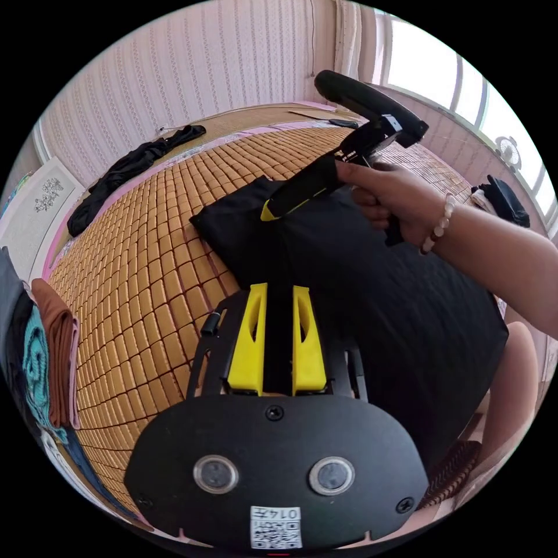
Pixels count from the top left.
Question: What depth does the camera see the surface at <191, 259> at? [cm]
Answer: It's 23.2 cm away.

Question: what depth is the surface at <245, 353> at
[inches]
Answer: Around 2.9 in.

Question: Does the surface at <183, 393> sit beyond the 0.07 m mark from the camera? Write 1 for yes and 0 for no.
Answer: 1

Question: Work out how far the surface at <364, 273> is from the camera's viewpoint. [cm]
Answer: Roughly 21.7 cm.

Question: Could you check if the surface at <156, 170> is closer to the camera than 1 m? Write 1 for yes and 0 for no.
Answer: 1

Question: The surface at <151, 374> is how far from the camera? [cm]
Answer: Estimated at 15.7 cm.

